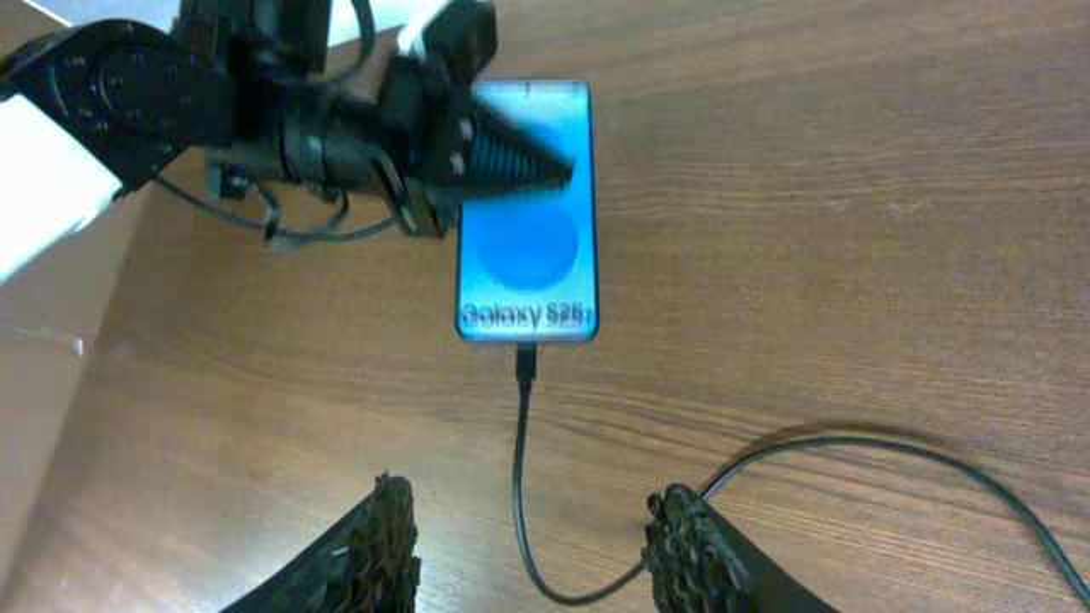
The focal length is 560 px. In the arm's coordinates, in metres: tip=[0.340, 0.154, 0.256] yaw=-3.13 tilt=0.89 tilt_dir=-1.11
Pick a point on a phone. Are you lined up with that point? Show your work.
Phone: at (528, 232)
Spot straight below the gripper: (762, 506)
Gap right in the picture ~ -0.091 m
Gap up in the picture ~ 0.144 m
Picture right, in the arm's axes = (cos(yaw), sin(yaw)) = (cos(-3.13), sin(-3.13)) = (-1.000, -0.012)
Picture up, in the arm's axes = (-sin(yaw), cos(yaw)) = (0.012, -1.000)
Move = gap right * picture right + gap up * picture up = -0.091 * (-1.000, -0.012) + 0.144 * (0.012, -1.000) = (0.093, -0.143) m
New position = tip + move = (0.340, 0.154) + (0.093, -0.143) = (0.433, 0.011) m
Length of the move = sqrt(0.093**2 + (-0.143)**2) = 0.171 m
Lined up (within 0.02 m)? 0.171 >= 0.02, so no
